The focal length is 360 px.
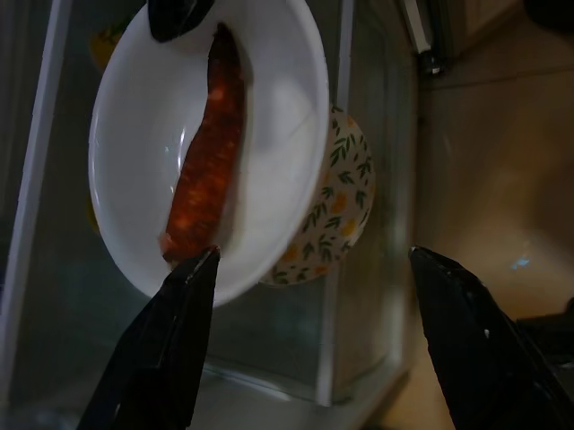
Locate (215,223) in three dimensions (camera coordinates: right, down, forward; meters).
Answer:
(-0.036, 0.004, 0.189)

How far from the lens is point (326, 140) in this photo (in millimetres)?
138

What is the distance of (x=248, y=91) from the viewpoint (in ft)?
0.614

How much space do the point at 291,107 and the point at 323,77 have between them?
0.126ft

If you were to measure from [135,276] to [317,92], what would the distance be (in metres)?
0.127

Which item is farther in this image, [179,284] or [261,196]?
[261,196]

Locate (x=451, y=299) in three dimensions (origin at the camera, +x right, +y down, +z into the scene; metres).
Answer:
(0.038, 0.019, 0.082)

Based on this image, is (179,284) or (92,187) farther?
(92,187)

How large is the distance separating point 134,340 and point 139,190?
0.154 m

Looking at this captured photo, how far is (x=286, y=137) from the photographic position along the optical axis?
0.574 feet

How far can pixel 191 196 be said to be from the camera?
7.31 inches

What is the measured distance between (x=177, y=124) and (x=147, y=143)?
21mm

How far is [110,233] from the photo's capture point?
0.634 ft

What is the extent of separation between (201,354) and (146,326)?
2.1cm

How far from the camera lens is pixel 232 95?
18.6 centimetres

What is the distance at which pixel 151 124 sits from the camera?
212mm

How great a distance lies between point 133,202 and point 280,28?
0.123 m

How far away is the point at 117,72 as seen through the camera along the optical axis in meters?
0.196

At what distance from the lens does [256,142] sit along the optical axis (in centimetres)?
18.6

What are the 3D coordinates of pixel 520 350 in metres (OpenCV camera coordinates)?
(0.044, 0.025, 0.066)

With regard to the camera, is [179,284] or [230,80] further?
[230,80]
